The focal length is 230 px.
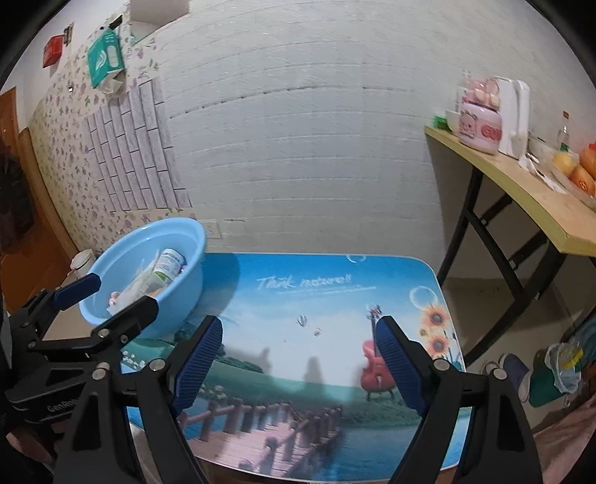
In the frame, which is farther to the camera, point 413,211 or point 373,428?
point 413,211

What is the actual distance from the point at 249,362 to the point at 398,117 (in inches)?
28.76

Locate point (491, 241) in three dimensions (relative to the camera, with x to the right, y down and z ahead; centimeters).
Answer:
(52.6, -4.1, 45.9)

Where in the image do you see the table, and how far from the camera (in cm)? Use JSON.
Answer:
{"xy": [298, 283], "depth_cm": 37.1}

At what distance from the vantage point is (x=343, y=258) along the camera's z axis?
411 mm

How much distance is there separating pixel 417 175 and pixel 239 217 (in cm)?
69.7

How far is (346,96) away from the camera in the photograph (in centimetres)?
54.7

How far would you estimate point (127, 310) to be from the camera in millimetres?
106

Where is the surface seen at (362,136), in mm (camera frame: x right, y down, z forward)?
(198, -374, 623)

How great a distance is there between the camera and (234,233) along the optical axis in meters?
0.965

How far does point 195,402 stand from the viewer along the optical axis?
218 mm

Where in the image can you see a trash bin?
(559,365)

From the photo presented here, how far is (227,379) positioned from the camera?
245mm

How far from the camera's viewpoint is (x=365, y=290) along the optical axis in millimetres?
346

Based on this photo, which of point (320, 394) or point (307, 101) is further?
point (307, 101)

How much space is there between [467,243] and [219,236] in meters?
1.109

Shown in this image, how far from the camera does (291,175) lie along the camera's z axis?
754 millimetres

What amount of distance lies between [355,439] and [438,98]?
82.9 cm

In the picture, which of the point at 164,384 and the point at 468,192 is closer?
the point at 164,384

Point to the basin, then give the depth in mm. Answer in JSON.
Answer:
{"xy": [186, 276], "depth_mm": 260}
